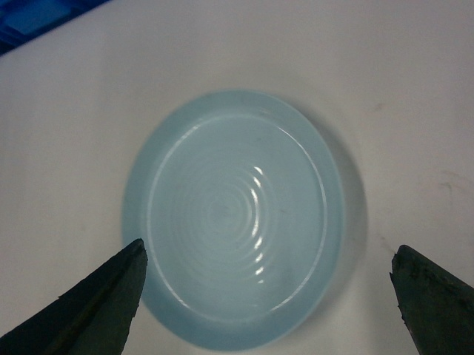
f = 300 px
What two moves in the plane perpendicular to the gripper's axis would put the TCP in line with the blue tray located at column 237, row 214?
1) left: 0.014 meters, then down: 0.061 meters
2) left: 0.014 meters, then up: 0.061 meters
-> 1
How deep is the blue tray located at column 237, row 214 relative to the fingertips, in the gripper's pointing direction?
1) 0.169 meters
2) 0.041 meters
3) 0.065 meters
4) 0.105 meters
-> 4
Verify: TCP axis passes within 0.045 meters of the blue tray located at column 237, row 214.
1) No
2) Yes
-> 1
